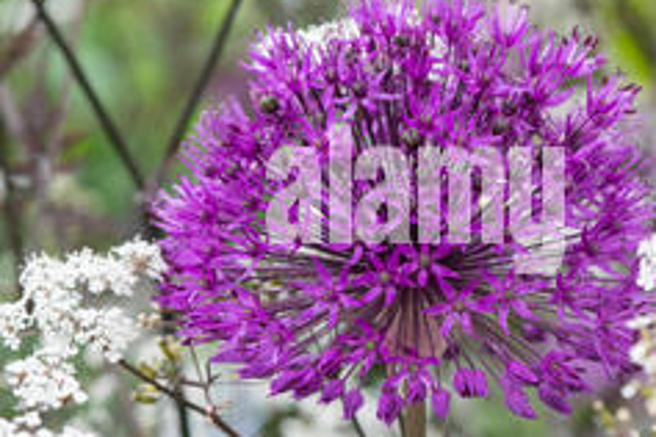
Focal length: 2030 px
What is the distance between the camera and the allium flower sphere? It's about 38.3 centimetres away.
